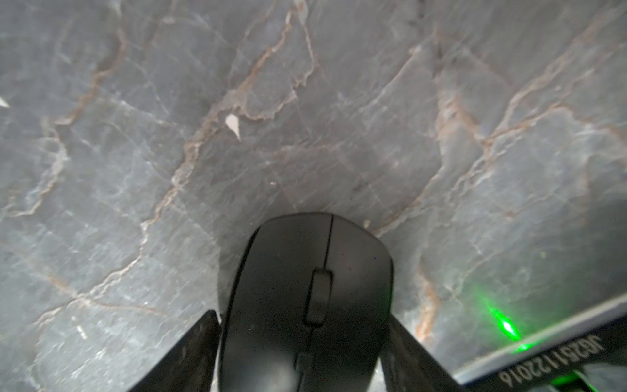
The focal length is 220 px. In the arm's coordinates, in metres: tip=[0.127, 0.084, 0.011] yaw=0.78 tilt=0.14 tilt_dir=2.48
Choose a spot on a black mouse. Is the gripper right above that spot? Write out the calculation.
Black mouse: at (305, 288)
Going straight down, the gripper lands at: (303, 321)
Error right in the image: about 0.001 m
Error up in the image: about 0.028 m
Image right, in the arm's axes = (cos(yaw), sin(yaw)) = (cos(0.78), sin(0.78)) = (0.711, 0.703)
Image up, in the arm's axes = (-sin(yaw), cos(yaw)) = (-0.703, 0.711)
Move = error right * image right + error up * image up = 0.001 * (0.711, 0.703) + 0.028 * (-0.703, 0.711) = (-0.019, 0.021) m
Target = tip + move = (0.127, 0.084) + (-0.019, 0.021) = (0.108, 0.105) m
Length of the move = sqrt((-0.019)^2 + 0.021^2) = 0.028 m
Lined up (within 0.02 m)? 0.028 >= 0.02, so no
